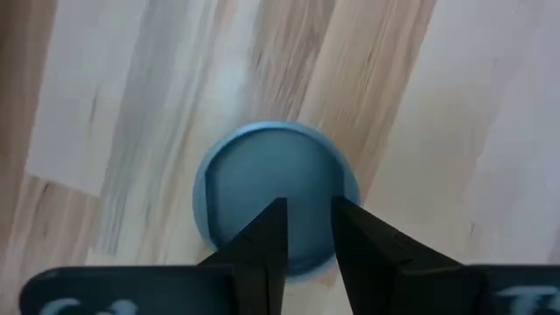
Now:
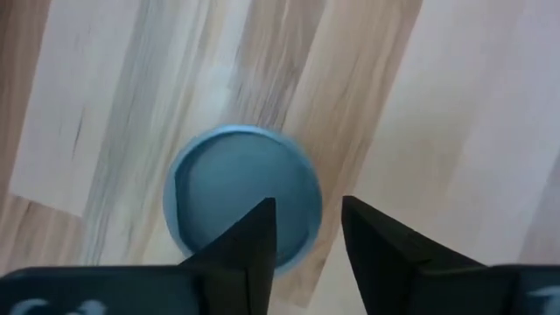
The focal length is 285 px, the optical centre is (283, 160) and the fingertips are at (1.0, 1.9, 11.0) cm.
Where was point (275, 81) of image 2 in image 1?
[294, 51]
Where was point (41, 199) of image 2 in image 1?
[58, 178]
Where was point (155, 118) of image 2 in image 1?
[170, 98]
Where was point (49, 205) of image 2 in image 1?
[66, 185]
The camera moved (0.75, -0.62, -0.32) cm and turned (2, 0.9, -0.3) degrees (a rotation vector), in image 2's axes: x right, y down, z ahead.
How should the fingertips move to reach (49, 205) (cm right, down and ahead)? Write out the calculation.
Match in image 1: (66, 185)
Lens distortion: small
With the camera's turn undone = (66, 185) rotated by (-2, -0.9, 0.3) degrees = (58, 194)
Disparity in y = 194 - 205 = -11 px
Pixels from centre = 194 - 160 = 34 px
Depth = (focal length * move down - pixels from centre * move ahead) / disparity = (285 * (-0.62) - 34 * (-0.32)) / (-11) = (-176.7 - (-10.88)) / (-11) = -165.82 / (-11) = 15.1 cm
Right of the camera: about -12.6 cm
Down from the camera: about 2.4 cm
From the fingertips = (right, down, depth) - fingertips = (-12.6, 2.4, 15.1) - (1.0, 1.9, 11.0) = (-13.6, 0.5, 4.1) cm
Between the fingers? no
